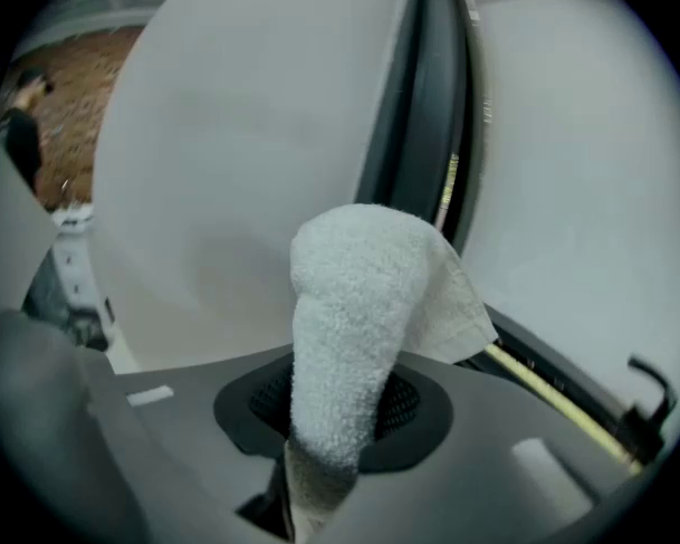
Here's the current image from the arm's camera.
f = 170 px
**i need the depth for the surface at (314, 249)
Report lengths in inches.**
~3.1 inches

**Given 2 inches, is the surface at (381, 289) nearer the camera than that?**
nope

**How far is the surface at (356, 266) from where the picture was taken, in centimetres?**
~7.1 centimetres

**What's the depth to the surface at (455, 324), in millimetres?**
~106 millimetres

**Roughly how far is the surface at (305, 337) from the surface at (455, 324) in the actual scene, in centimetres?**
~10.5 centimetres

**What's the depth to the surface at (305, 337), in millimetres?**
~71 millimetres

